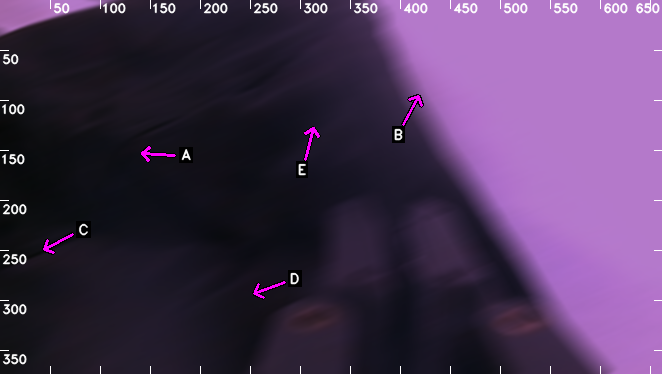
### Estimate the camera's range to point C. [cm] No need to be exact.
18

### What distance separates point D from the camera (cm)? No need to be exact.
14

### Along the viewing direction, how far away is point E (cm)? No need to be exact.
16

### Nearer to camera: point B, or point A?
point A

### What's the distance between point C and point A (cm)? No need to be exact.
5

